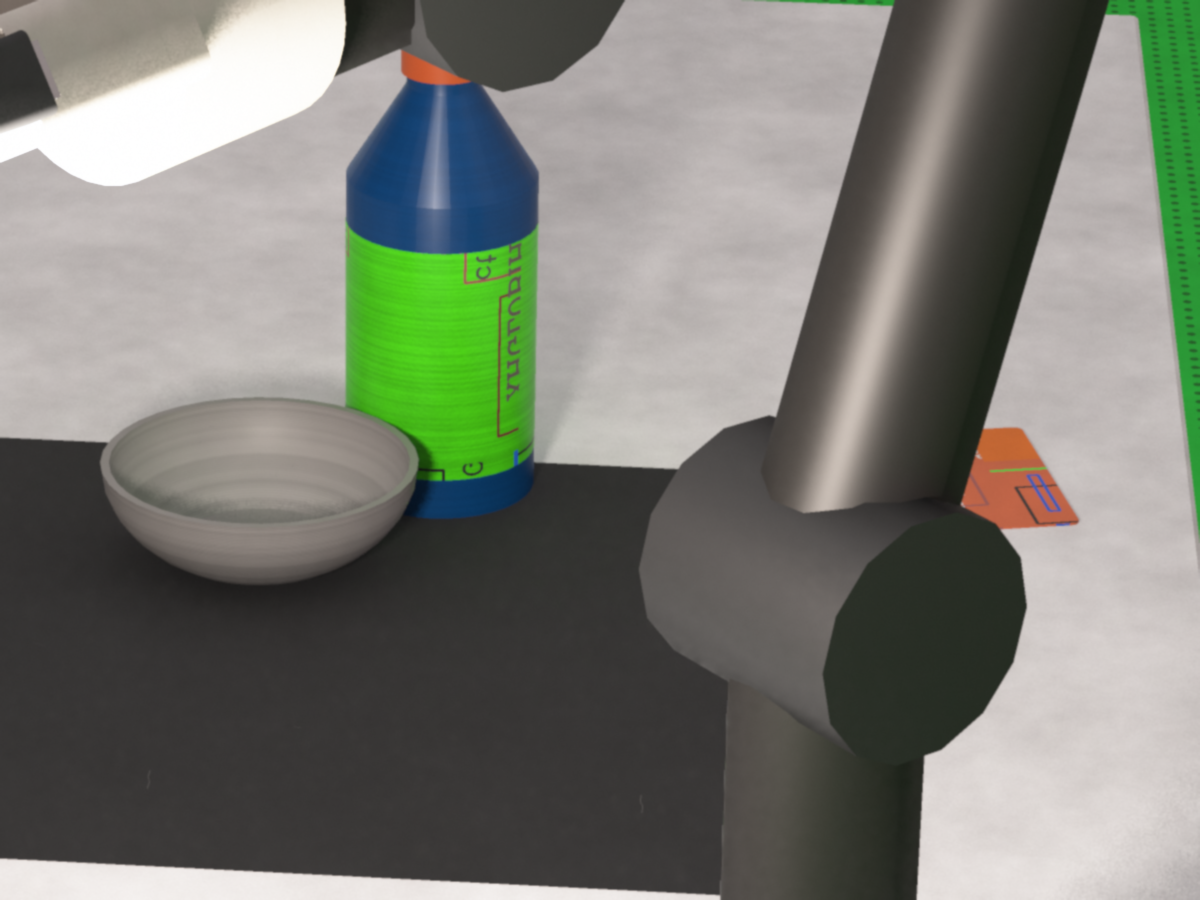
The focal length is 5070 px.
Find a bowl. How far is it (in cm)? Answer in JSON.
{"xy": [259, 486], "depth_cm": 181.2}
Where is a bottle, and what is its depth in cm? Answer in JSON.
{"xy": [445, 291], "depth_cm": 177.7}
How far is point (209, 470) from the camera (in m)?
1.811
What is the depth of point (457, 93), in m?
1.770
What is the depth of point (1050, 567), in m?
1.788
